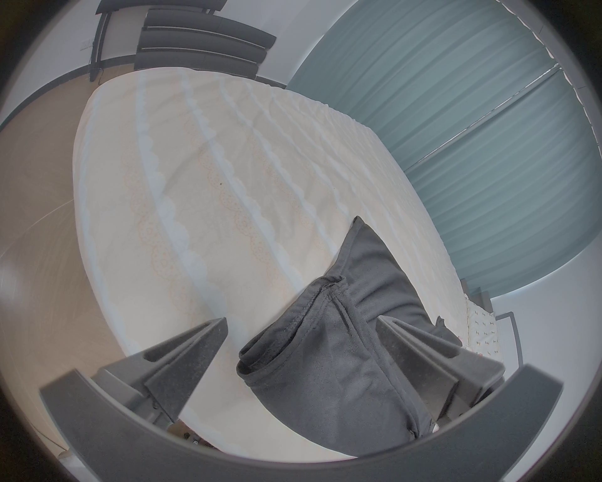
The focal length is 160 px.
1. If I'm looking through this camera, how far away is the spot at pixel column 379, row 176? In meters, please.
0.506
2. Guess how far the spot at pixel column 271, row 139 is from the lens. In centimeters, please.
23.7
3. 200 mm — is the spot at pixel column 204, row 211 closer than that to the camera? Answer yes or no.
yes
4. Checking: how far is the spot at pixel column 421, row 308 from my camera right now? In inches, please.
11.8
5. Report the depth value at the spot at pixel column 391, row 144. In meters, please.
1.236
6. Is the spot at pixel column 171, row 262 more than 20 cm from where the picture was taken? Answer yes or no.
no
